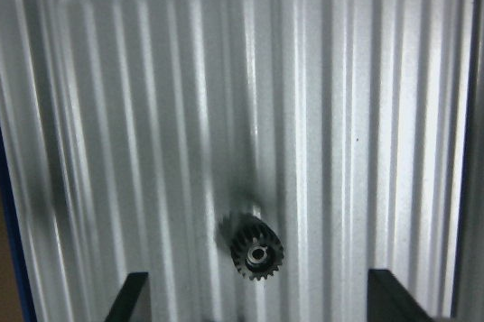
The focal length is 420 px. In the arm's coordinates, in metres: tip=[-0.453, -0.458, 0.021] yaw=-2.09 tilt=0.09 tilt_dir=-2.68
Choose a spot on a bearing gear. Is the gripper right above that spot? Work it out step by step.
Bearing gear: pixel (256, 249)
Spot straight below the gripper: (251, 267)
Offset right in the picture ~ 0.002 m
Offset up in the picture ~ 0.006 m
Picture right, in the arm's axes = (cos(yaw), sin(yaw)) = (cos(-2.09), sin(-2.09)) = (-0.496, -0.868)
Picture up, in the arm's axes = (-sin(yaw), cos(yaw)) = (0.868, -0.496)
Move = offset right * picture right + offset up * picture up = 0.002 * (-0.496, -0.868) + 0.006 * (0.868, -0.496) = (0.004, -0.005) m
Target = tip + move = (-0.453, -0.458) + (0.004, -0.005) = (-0.449, -0.463) m
Length of the move = sqrt(0.004**2 + (-0.005)**2) = 0.006 m
Lined up (within 0.02 m)? 0.006 < 0.02, so yes
